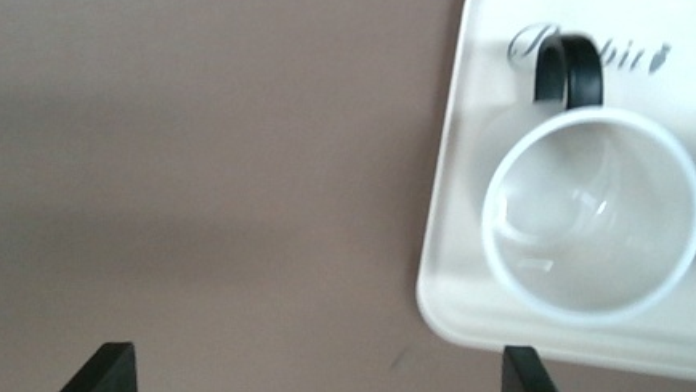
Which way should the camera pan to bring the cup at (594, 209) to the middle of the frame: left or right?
Right
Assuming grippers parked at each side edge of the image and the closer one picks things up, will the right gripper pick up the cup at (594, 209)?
Yes
